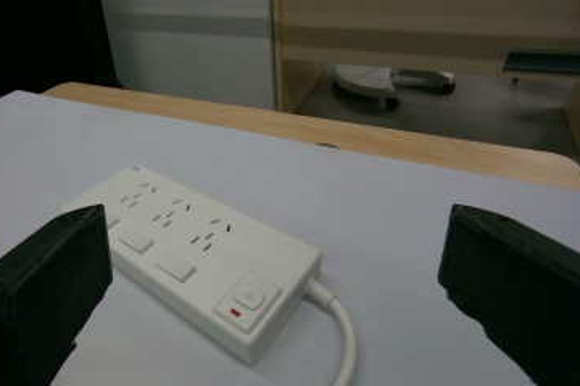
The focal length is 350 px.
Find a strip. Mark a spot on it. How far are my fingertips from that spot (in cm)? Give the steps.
Where the fingertips would meet: at (270, 213), depth ≈ 11.2 cm
Strip: at (195, 254), depth ≈ 25.2 cm
Ahead = object depth − fingertip depth = 25.2 − 11.2 = 14.0 cm
Right of the fingertips ≈ -4.2 cm
Down from the fingertips ≈ 3.8 cm
Total distance = √(ahead² + right² + down²) = √(14.0² + (-4.2)² + 3.8²) = 15.1 cm
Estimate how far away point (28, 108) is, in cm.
55.1
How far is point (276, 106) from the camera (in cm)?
158.4
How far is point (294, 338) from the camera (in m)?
0.223
